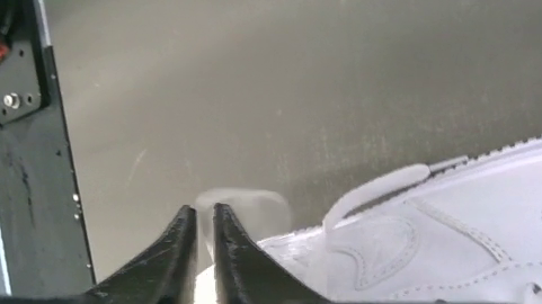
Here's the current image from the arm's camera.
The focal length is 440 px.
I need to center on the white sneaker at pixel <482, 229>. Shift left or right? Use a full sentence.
Relative to the end effector, the white sneaker at pixel <482, 229> falls on the right.
